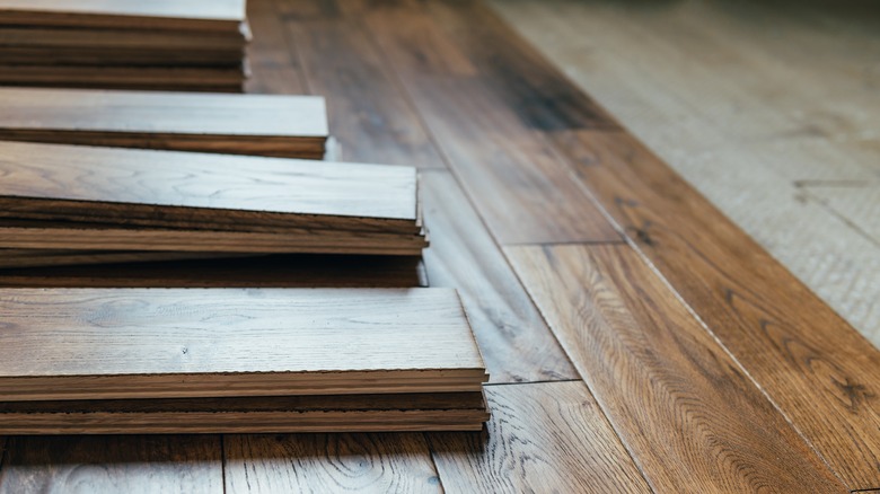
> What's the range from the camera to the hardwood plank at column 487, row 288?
1.143m
